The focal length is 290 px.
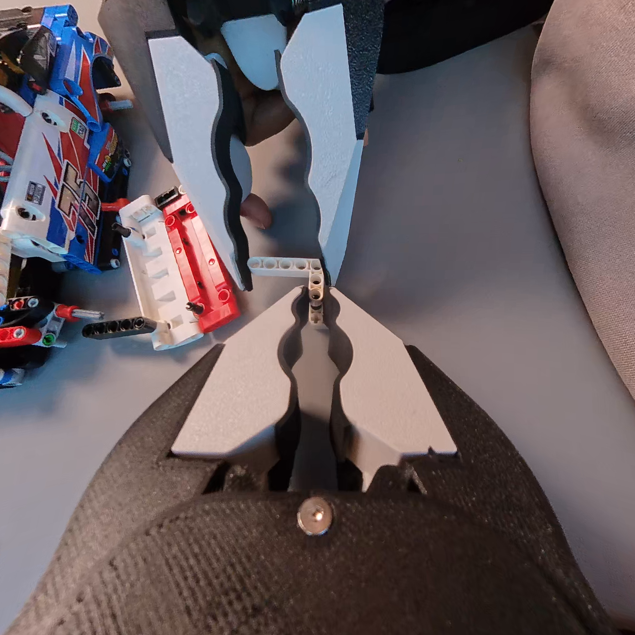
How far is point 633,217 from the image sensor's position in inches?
5.35

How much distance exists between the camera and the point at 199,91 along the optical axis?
11.1cm

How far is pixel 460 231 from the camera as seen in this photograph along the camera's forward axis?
17.5 centimetres

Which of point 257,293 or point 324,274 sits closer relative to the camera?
point 324,274

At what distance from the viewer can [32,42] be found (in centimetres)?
15.6

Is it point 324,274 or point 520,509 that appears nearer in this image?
point 520,509

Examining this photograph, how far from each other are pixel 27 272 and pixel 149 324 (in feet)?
0.26

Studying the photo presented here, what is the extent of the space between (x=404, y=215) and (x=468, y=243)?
42 mm

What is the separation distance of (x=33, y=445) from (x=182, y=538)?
164 millimetres

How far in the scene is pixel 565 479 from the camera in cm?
13.1

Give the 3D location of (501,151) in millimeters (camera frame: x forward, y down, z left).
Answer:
(192, -110, -122)

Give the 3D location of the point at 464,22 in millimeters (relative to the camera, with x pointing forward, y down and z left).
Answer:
(209, -212, -106)

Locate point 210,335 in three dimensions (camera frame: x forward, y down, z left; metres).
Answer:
(0.163, 0.010, 0.061)

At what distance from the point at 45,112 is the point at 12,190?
56 millimetres

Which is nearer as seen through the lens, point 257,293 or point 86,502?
point 86,502

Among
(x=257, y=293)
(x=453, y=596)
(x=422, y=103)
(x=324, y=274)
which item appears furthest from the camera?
(x=422, y=103)

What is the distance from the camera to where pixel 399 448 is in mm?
65

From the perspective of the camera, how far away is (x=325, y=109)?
4.38 inches

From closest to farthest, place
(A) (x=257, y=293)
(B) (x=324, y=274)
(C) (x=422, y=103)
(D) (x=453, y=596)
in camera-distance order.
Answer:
(D) (x=453, y=596) → (B) (x=324, y=274) → (A) (x=257, y=293) → (C) (x=422, y=103)

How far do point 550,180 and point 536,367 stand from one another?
11.1 cm

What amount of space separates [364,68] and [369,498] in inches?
5.31

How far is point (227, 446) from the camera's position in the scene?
65mm

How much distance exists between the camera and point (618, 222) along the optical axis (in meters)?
0.14
